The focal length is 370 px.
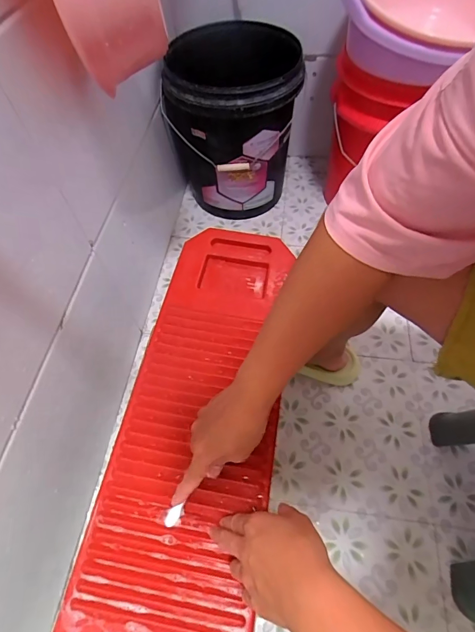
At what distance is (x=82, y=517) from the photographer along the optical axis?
2.284 feet

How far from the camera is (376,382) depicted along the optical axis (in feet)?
2.573

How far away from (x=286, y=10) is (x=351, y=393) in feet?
3.051

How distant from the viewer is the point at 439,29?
0.704 meters

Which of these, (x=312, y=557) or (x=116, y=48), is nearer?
(x=312, y=557)

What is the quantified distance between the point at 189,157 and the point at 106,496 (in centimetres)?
89.4

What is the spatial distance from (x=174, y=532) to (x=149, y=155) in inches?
33.85

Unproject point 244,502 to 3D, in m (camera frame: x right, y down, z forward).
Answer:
(0.008, 0.215, 0.436)

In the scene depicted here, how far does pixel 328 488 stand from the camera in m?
0.692

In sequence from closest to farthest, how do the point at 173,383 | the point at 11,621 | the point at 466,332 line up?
the point at 466,332
the point at 173,383
the point at 11,621

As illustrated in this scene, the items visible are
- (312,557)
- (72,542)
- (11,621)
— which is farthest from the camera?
(72,542)

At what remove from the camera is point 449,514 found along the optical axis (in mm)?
658

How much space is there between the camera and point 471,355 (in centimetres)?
40.0

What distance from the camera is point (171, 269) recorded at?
0.973 metres

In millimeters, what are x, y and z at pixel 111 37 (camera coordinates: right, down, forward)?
(-138, -304, 387)

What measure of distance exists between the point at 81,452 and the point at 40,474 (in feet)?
0.247

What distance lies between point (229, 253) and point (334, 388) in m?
0.363

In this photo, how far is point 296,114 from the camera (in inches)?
40.20

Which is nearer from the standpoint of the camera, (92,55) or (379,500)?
(92,55)

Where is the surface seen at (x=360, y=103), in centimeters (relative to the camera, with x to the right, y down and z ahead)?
(25.2, -43.9, 74.5)

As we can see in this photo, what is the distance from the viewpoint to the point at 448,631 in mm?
584

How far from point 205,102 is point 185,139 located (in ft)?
0.520
